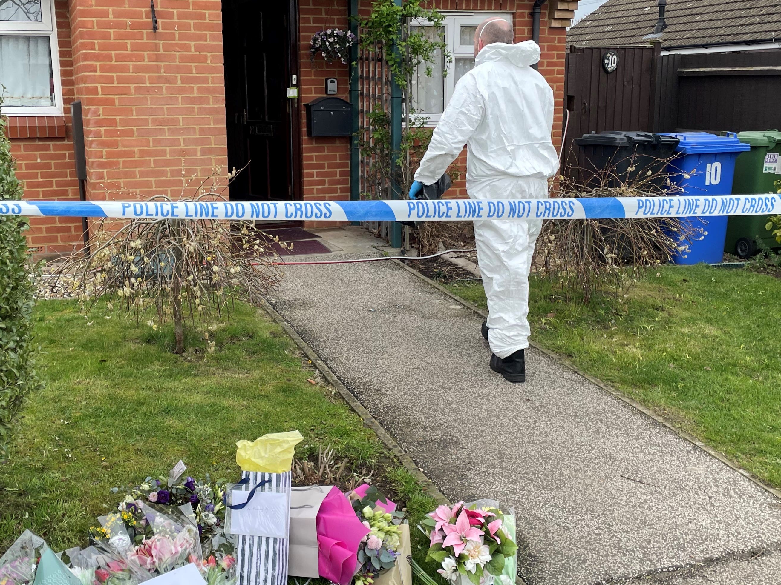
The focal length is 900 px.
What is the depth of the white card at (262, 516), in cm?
321.9
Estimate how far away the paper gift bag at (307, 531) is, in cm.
329.3
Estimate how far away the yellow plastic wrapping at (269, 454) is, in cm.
331.1
